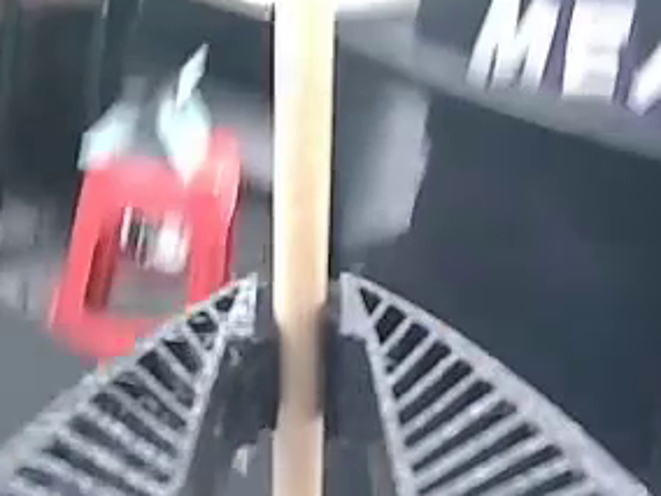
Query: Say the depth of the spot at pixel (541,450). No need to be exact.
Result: 0.1 m
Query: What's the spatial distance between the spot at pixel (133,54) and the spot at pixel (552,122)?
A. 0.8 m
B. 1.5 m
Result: B
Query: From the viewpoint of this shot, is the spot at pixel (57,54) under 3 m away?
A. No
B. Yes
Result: B
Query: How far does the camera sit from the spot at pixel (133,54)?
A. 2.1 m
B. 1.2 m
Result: A
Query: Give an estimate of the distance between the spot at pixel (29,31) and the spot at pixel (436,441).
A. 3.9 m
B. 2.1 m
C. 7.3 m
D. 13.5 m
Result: B
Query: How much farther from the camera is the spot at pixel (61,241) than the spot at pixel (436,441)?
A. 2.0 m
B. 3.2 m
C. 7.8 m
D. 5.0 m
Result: A
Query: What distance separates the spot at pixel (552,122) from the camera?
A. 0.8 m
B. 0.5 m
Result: A
